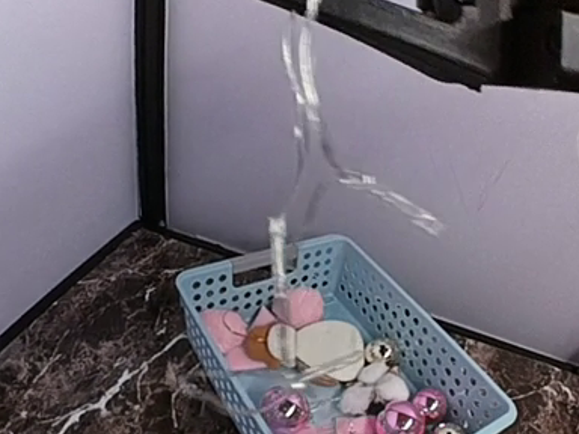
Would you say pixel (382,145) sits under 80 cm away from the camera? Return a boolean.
true
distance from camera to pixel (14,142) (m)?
Approximately 0.500 m.
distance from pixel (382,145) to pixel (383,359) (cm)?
The distance is about 25.4 cm.
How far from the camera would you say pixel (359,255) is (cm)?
That's 57.6 cm.
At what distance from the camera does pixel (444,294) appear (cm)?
About 67.2 cm.
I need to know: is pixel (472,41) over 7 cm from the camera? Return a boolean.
true
